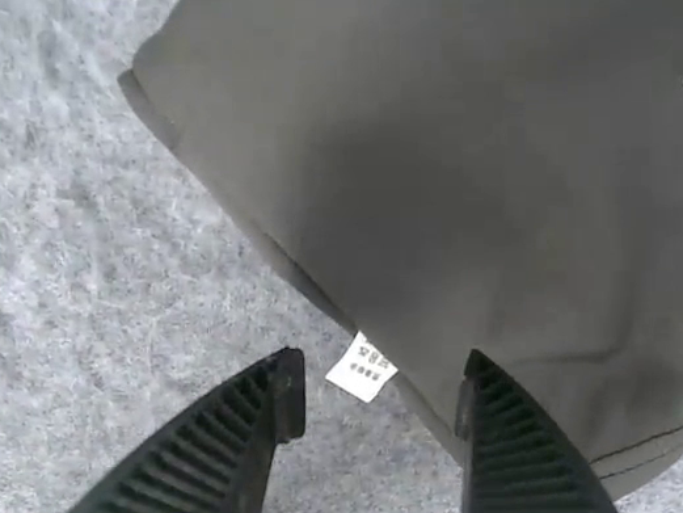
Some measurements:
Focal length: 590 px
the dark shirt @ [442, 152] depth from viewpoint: 5.0 in
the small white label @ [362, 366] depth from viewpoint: 5.4 in
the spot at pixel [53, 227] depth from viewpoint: 7.5 in
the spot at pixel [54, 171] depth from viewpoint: 7.2 in
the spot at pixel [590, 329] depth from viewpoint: 5.5 in
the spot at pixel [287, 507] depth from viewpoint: 9.0 in
